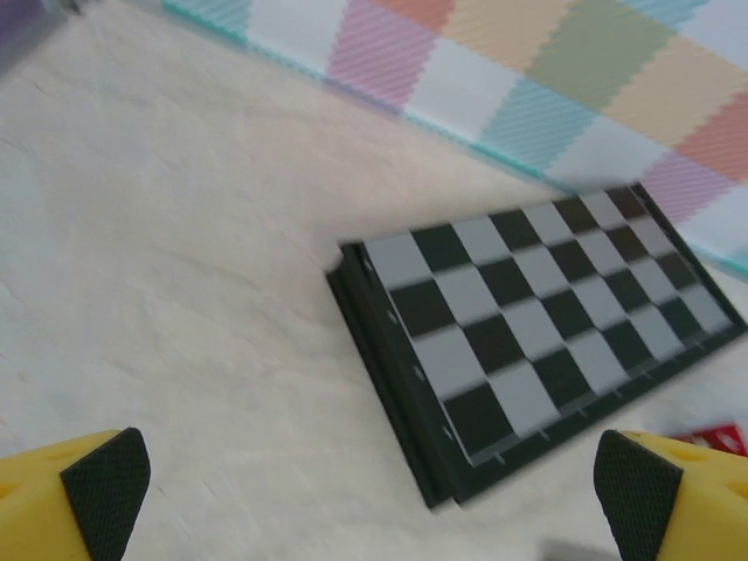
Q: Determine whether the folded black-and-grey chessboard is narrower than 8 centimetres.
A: no
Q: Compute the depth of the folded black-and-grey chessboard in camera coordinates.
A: Somewhere near 32.9 centimetres.
